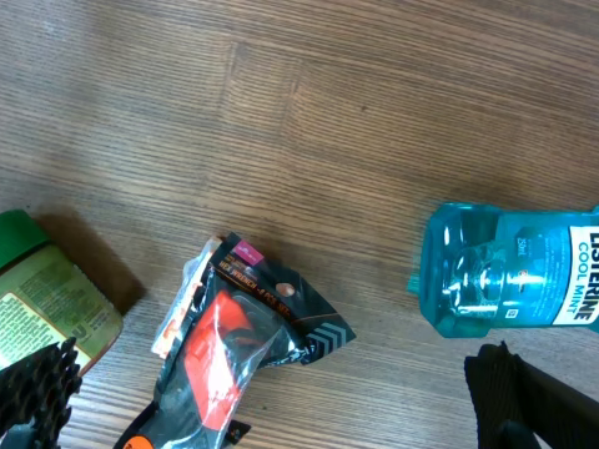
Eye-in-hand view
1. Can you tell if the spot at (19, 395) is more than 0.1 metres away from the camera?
No
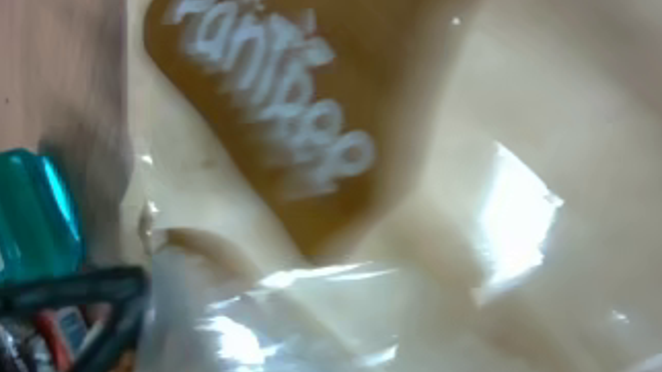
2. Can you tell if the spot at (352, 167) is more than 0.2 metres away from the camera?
No
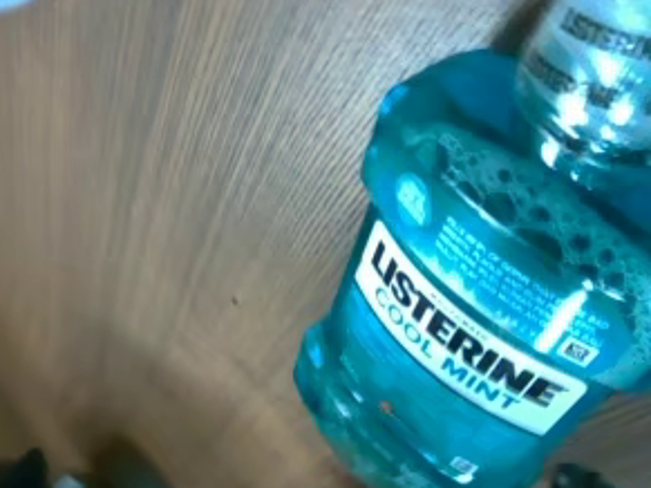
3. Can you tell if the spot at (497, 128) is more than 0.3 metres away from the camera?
No
